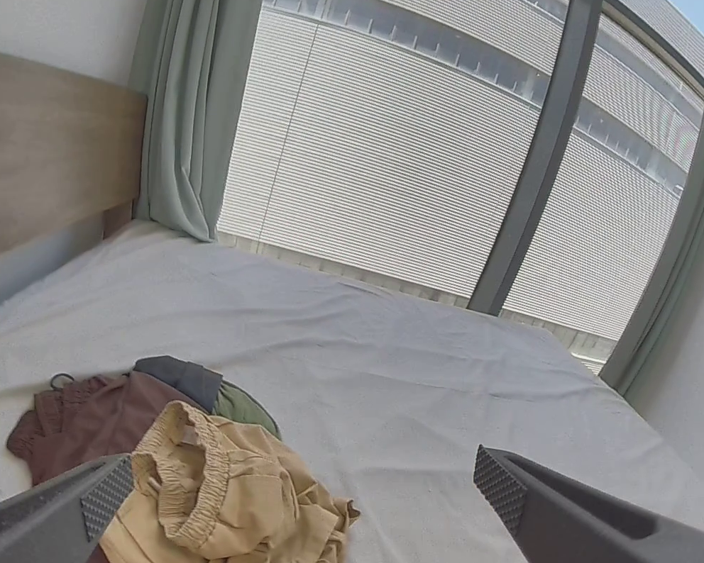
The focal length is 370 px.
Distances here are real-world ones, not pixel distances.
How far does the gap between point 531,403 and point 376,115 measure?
46.03 inches

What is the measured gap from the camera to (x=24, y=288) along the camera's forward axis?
0.63m

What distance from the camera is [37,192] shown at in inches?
24.26

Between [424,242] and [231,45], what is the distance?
112.8 cm

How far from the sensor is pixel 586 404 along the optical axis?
1093 millimetres

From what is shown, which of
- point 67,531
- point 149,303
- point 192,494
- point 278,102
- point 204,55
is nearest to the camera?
point 67,531

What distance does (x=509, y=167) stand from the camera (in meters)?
1.62

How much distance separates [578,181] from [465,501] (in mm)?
1578

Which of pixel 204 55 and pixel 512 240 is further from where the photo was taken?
pixel 512 240

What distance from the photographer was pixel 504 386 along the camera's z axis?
1.02 m

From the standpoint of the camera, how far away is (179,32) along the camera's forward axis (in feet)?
3.20

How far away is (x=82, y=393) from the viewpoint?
0.42m

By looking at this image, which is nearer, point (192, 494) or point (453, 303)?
point (192, 494)

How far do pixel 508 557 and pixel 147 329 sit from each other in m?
0.77

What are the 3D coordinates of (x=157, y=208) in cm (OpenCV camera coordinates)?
(-69.6, -26.6, 119.6)

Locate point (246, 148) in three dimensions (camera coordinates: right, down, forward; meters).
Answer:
(-0.400, -0.519, 1.334)

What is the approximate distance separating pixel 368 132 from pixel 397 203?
322 mm

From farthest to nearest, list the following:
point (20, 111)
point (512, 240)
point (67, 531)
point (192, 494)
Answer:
point (512, 240)
point (20, 111)
point (192, 494)
point (67, 531)

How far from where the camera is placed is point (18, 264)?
60.9 centimetres

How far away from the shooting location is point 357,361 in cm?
88.0

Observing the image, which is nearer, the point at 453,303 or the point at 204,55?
the point at 204,55

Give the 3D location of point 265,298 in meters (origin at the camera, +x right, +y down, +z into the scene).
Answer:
(-0.244, 0.048, 1.027)

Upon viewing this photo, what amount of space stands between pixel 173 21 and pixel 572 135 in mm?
1694
